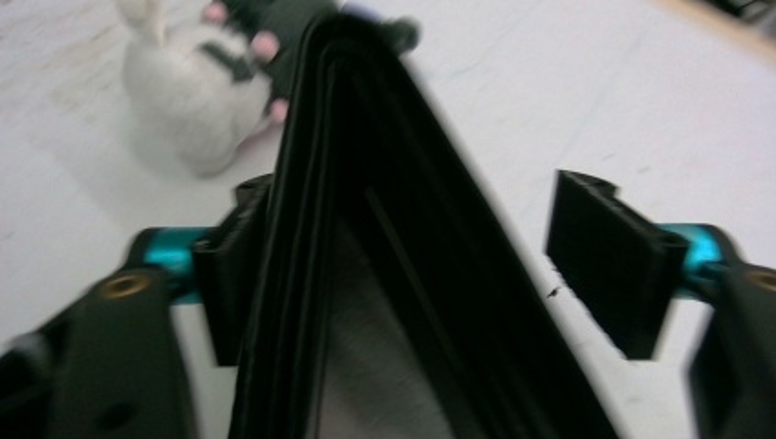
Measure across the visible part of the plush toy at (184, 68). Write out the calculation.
True size ≈ 4.6 cm
Edge pixels: (139, 114), (224, 29)
Size in the image = √((224 − 139)² + (114 − 29)²) = 120 px
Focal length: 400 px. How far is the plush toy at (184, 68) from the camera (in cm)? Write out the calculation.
Depth = focal length × true size / size in the image = 400 × 4.6 / 120 = 15.3 cm
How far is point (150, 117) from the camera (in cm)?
14.6
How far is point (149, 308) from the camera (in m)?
0.065
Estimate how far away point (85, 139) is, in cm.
17.8
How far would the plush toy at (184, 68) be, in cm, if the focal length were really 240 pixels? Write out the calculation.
Depth = focal length × true size / size in the image = 240 × 4.6 / 120 = 9.2 cm
